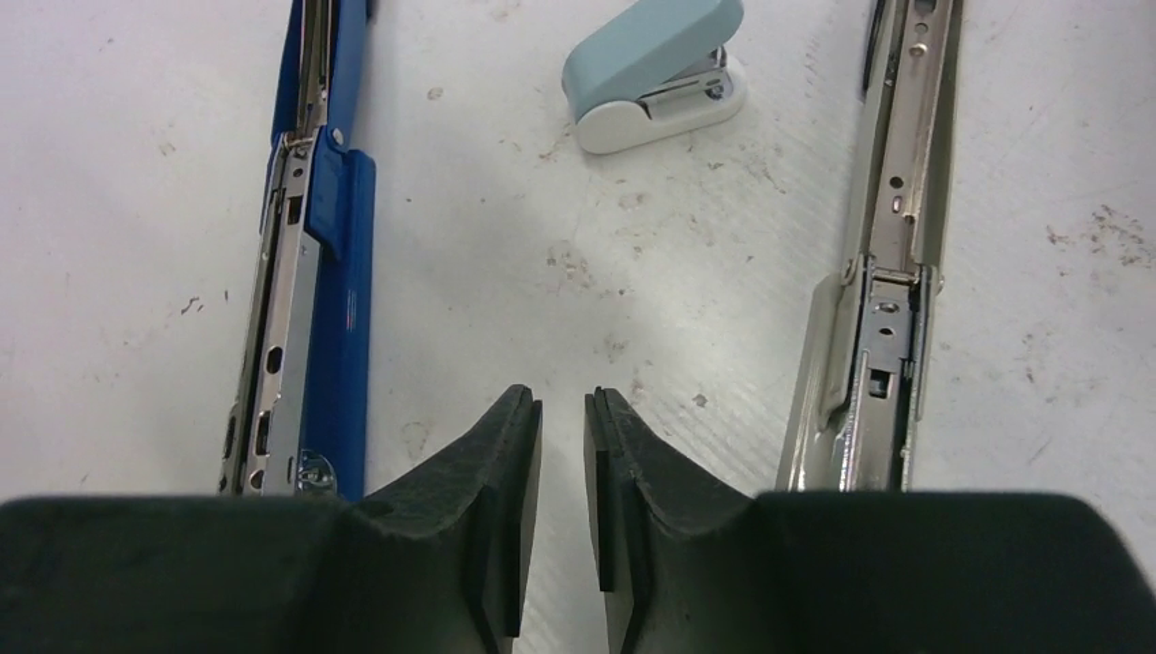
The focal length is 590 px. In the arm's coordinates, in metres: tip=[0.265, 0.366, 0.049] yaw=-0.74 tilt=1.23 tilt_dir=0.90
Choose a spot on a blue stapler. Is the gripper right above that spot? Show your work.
Blue stapler: at (295, 436)
Where the gripper would land: (589, 429)
Offset right in the picture ≈ -0.088 m
Offset up in the picture ≈ -0.003 m
Picture right, in the arm's axes = (cos(yaw), sin(yaw)) = (cos(-0.74), sin(-0.74)) = (0.738, -0.674)
Picture up, in the arm's axes = (-sin(yaw), cos(yaw)) = (0.674, 0.738)
Move = offset right × picture right + offset up × picture up = -0.088 × (0.738, -0.674) + (-0.003) × (0.674, 0.738) = (-0.067, 0.057) m
Target = tip + move = (0.265, 0.366) + (-0.067, 0.057) = (0.198, 0.423) m
Length of the move = √((-0.067)² + 0.057²) = 0.088 m
Lined up (within 0.02 m)? 0.088 ≥ 0.02, so no
